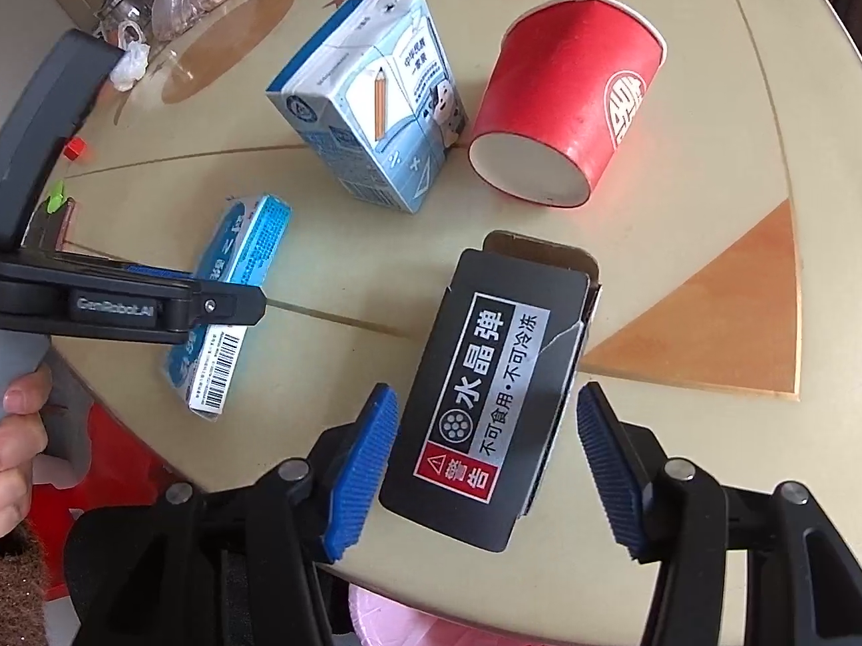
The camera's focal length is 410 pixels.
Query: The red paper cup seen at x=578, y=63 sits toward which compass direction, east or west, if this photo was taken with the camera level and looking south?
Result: west
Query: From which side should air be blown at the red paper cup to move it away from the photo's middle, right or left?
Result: left
